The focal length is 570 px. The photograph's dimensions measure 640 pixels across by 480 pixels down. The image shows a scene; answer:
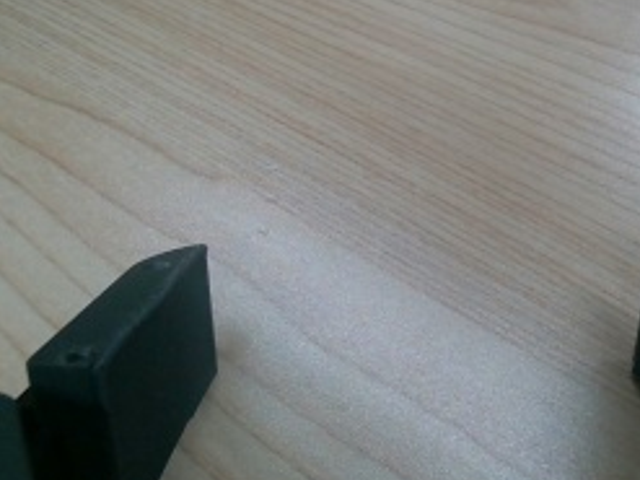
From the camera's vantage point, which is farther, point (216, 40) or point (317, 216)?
point (216, 40)

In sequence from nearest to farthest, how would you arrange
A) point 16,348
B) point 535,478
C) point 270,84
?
point 535,478 → point 16,348 → point 270,84

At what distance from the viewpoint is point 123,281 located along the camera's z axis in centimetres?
7.6

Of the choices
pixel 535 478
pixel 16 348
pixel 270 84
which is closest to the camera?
pixel 535 478

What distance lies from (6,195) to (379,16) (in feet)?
0.318

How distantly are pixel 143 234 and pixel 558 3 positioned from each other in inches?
4.68

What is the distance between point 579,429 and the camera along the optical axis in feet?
0.300

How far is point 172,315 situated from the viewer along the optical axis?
0.075 metres

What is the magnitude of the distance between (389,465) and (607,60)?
10.8 centimetres

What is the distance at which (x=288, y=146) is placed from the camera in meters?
0.127

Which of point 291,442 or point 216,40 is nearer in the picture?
point 291,442

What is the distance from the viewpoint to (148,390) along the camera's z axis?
6.9 centimetres

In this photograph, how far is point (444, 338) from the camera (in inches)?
4.01

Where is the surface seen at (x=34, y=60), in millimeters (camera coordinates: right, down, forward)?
(-70, -44, 147)

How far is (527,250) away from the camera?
109 mm

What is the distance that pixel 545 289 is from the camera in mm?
104

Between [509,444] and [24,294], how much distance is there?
9.4cm

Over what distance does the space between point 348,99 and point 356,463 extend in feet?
0.263

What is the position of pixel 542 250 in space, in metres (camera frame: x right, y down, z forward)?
(0.045, 0.002, 0.109)

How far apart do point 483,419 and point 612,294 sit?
3.6 cm

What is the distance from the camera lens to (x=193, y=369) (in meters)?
0.083

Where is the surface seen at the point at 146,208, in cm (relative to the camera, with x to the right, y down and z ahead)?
(-3.6, -0.6, 12.2)

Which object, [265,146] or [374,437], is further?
[265,146]
